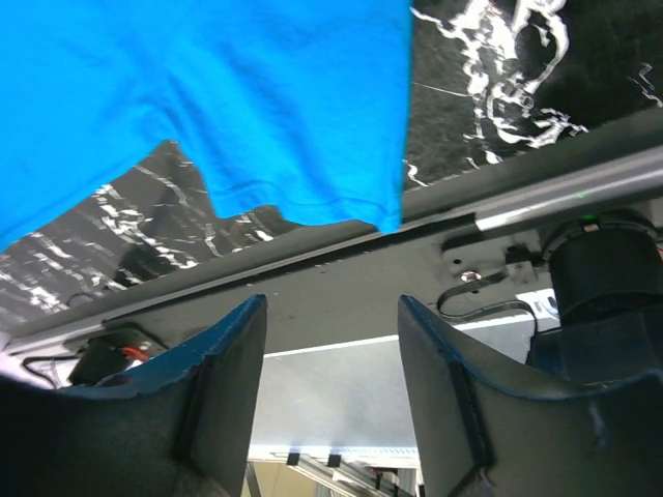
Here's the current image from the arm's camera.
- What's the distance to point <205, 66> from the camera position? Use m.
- 0.231 m
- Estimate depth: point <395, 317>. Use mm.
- 395 mm
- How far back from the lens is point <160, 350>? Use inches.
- 21.9 in
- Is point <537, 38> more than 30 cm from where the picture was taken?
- No
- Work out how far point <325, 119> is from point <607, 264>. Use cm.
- 18.7 cm
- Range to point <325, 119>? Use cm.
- 24.7 cm
